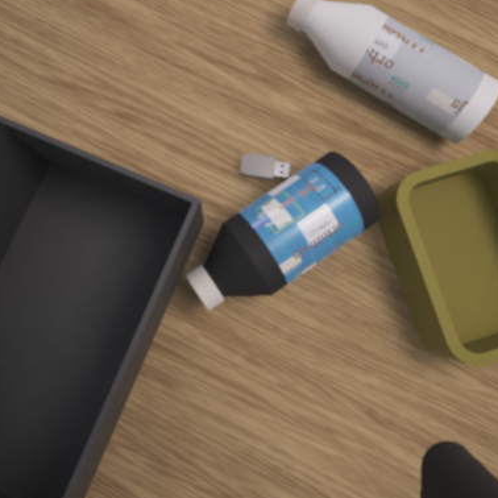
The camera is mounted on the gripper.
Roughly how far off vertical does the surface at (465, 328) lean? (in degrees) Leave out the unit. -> 90
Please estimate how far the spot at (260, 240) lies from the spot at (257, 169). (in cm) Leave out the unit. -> 8.0
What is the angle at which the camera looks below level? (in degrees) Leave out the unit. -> 84
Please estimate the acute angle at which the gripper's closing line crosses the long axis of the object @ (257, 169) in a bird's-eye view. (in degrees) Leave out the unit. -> 6
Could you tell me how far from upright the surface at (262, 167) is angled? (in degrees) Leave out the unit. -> 90
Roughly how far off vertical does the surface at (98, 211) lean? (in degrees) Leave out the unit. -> 90
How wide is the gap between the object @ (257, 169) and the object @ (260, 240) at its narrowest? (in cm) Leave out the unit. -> 1.1
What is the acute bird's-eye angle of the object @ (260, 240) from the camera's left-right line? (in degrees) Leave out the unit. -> 34
